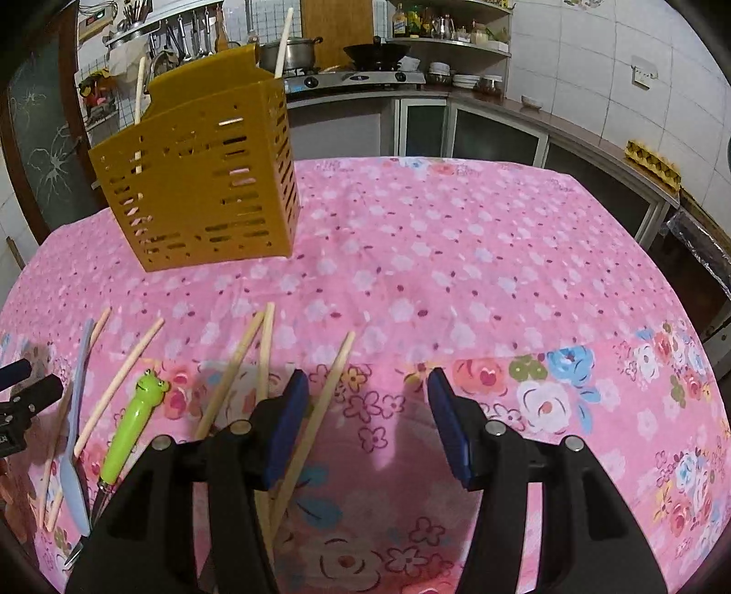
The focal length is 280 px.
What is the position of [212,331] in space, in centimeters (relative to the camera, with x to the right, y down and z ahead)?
(-9.9, 2.0, 16.1)

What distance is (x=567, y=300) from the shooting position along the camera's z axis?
176 mm

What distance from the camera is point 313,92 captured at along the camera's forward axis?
0.840 m

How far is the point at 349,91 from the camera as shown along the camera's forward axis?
883mm

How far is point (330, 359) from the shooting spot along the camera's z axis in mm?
149

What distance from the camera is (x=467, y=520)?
9.2 centimetres

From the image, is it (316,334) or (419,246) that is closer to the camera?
(316,334)

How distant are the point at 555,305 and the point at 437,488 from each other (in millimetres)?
150

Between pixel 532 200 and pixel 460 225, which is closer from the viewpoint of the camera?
pixel 460 225

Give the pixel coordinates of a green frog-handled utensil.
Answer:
(133,425)

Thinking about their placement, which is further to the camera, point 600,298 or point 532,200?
point 532,200

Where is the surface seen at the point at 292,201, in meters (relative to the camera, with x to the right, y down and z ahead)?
(-0.061, -0.081, 0.217)

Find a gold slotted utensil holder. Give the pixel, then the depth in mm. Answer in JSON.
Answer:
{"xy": [200, 182], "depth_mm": 154}

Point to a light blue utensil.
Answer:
(77, 411)

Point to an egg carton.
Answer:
(653, 160)

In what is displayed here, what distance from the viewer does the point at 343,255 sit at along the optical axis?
0.669 feet

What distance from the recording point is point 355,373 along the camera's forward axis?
0.472 ft

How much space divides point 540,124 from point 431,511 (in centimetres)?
116.5

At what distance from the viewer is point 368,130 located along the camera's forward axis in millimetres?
1070

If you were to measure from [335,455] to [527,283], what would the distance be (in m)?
0.176

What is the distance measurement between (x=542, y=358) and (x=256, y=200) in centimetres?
21.1
